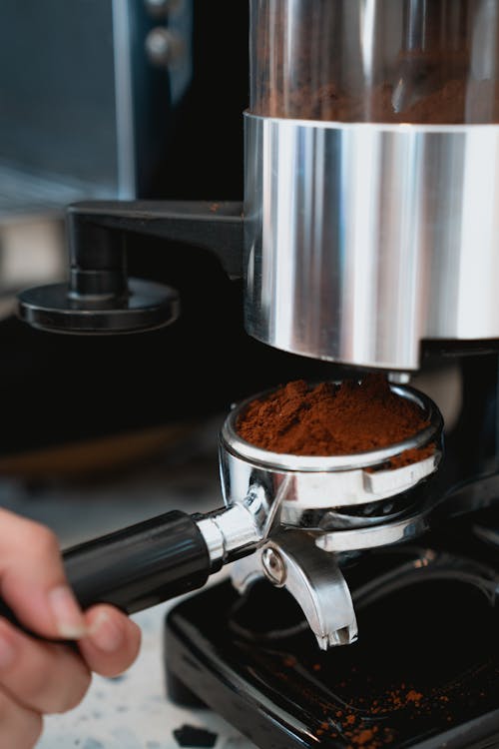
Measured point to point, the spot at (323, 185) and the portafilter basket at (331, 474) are 4in apart.
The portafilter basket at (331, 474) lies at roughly 18in from the camera.
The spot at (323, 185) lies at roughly 18in from the camera.
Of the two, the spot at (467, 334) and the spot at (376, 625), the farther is the spot at (376, 625).
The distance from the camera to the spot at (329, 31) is 18in.
